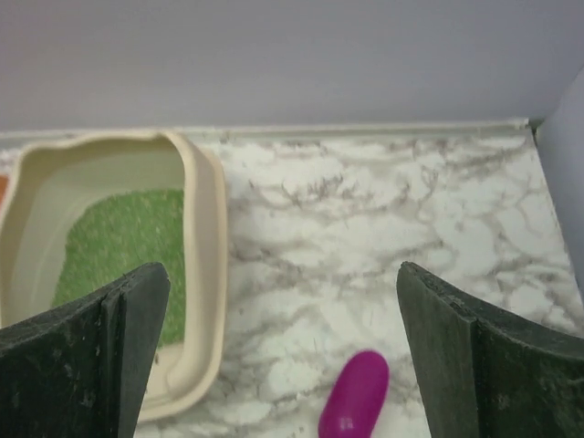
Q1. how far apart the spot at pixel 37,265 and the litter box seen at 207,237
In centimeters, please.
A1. Roughly 26.3 cm

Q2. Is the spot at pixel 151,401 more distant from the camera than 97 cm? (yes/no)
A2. No

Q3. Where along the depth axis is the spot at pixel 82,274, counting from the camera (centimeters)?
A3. Roughly 57.4 cm

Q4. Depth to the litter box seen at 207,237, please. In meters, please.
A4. Roughly 0.478 m

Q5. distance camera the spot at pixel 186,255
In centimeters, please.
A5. Roughly 44.2 cm

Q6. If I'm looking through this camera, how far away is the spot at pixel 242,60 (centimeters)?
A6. Roughly 56.9 cm

